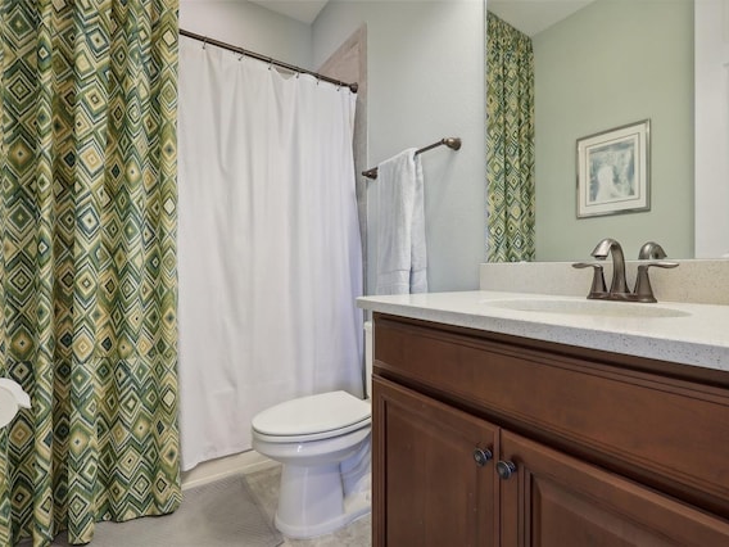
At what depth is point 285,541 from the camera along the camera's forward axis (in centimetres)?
136

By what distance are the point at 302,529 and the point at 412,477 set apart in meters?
0.74

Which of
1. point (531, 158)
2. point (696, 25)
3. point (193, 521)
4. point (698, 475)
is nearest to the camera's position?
point (698, 475)

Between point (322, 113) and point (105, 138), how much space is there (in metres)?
0.99

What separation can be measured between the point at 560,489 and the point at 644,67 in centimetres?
104

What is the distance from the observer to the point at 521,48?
1.26 metres

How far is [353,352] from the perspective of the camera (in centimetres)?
208

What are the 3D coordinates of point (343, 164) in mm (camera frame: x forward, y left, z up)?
(2050, 111, 591)

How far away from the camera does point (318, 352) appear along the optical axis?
1.99 m

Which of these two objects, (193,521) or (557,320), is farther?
(193,521)

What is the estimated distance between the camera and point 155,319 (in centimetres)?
155

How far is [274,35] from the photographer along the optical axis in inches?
95.3

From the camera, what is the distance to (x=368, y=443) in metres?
1.55

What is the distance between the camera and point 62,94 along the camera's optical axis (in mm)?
1422

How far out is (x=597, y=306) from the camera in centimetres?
94

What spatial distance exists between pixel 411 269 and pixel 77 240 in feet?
3.99

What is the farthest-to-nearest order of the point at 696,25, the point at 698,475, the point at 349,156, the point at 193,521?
the point at 349,156 > the point at 193,521 > the point at 696,25 > the point at 698,475

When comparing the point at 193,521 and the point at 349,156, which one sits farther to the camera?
the point at 349,156

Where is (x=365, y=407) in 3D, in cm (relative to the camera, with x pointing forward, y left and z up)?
(149, -1, -53)

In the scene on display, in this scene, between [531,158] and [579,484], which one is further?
[531,158]

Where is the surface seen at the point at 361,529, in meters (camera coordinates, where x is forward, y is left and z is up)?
(1.42, 0.01, -0.97)

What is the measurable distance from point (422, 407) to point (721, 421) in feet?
1.74

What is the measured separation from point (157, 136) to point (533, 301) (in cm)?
155
